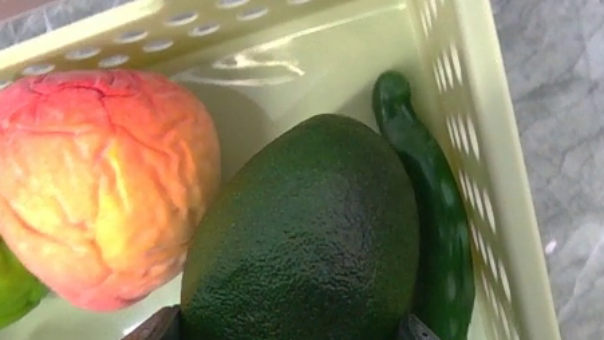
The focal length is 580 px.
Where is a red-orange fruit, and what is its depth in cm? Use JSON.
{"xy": [93, 185], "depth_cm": 13.5}
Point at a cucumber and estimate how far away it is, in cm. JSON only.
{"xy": [437, 238], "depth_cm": 16.5}
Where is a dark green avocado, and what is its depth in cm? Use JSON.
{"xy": [300, 265], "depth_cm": 12.7}
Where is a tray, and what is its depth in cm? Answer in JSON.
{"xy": [501, 198], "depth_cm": 10.1}
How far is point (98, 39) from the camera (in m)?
0.146
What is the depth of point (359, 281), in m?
0.129
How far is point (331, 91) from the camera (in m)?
0.179
